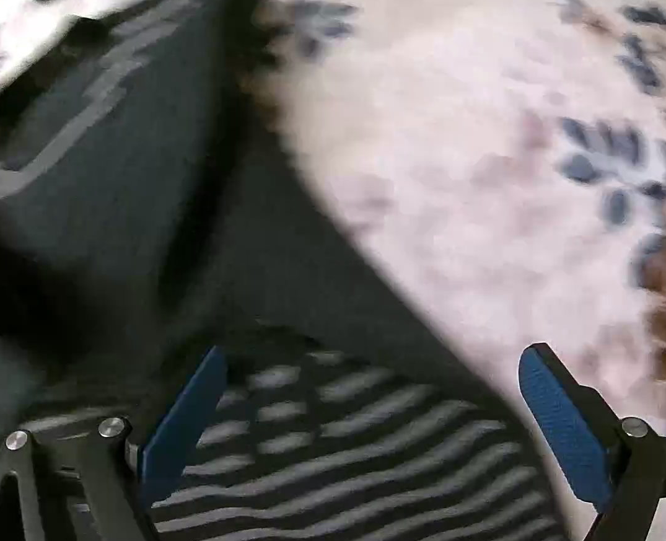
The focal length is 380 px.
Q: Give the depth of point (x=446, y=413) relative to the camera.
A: Looking through the camera, point (x=446, y=413) is about 18.6 cm away.
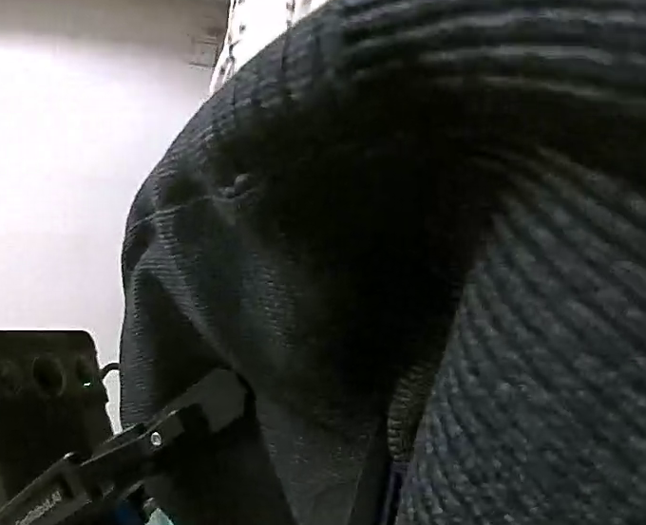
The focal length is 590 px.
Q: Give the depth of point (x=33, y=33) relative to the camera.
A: Looking through the camera, point (x=33, y=33) is about 187.3 cm away.
